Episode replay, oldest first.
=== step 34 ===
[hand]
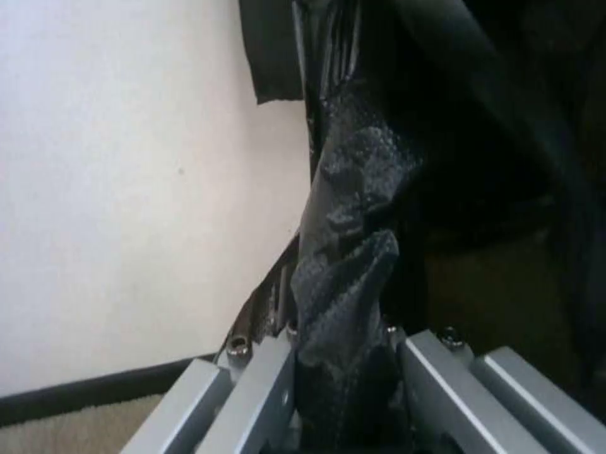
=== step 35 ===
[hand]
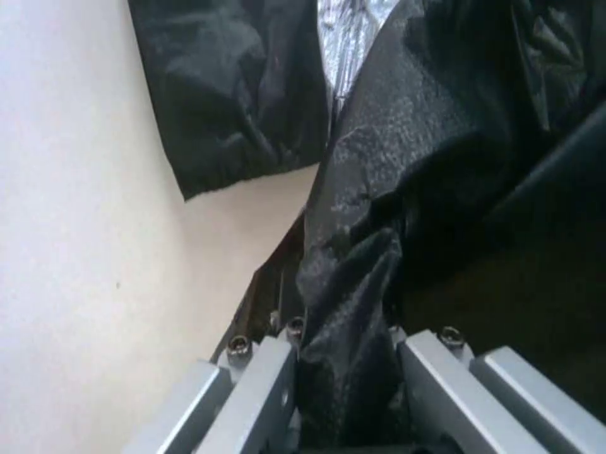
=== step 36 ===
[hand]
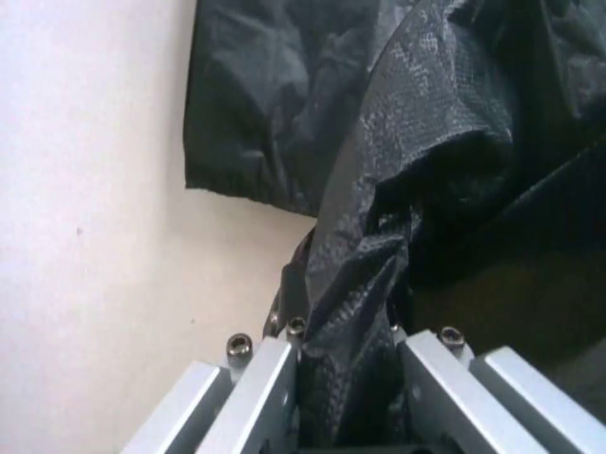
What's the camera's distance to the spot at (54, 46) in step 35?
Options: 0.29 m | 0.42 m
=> 0.29 m
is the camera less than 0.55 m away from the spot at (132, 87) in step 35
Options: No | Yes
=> Yes
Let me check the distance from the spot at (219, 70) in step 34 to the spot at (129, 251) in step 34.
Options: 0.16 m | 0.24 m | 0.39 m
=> 0.24 m
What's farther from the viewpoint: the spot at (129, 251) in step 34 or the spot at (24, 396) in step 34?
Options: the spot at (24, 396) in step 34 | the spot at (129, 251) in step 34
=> the spot at (24, 396) in step 34
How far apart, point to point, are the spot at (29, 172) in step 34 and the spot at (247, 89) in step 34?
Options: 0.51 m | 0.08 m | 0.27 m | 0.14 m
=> 0.27 m
